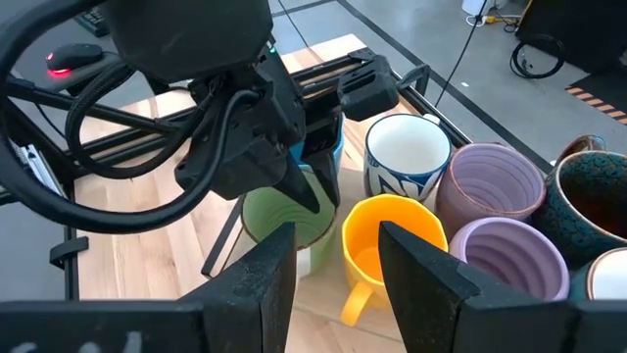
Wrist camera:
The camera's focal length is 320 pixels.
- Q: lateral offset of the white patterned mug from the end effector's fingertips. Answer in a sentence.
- For the fingers to line up with the white patterned mug, the hand should shift 3.3 in to the right.
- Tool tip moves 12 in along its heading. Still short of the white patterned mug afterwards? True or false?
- False
